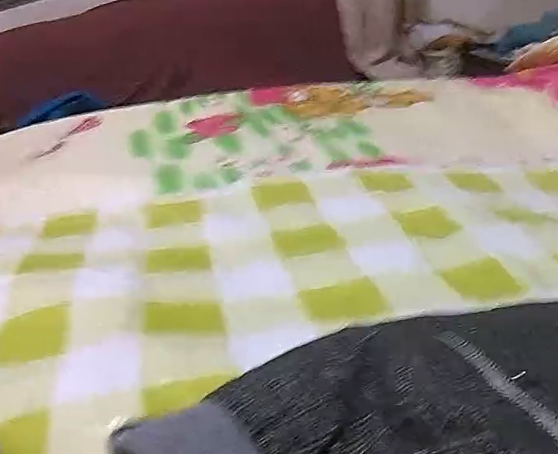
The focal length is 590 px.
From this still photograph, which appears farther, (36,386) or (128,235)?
(128,235)

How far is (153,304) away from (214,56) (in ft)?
6.014

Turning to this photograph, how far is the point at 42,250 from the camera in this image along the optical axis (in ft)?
1.657

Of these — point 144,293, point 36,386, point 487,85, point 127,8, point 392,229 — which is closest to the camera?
point 36,386

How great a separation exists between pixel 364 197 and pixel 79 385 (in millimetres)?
347

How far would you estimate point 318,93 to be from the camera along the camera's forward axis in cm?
115.2

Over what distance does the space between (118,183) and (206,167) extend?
0.108 meters

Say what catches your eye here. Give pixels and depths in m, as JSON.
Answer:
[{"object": "checked bedspread", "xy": [246, 234], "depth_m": 0.523}]

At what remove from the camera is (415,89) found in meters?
1.144

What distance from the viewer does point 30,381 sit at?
325mm

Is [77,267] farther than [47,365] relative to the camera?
Yes

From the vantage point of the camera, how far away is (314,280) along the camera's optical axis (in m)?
0.434

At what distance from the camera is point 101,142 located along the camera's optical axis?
0.936 meters

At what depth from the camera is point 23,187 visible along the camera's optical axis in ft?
2.438

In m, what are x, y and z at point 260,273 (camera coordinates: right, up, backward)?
(-0.014, -0.035, -0.451)

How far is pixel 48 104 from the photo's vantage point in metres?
1.835

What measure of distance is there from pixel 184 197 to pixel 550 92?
732mm

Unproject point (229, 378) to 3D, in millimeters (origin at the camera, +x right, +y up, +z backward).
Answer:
(-27, -81, -311)
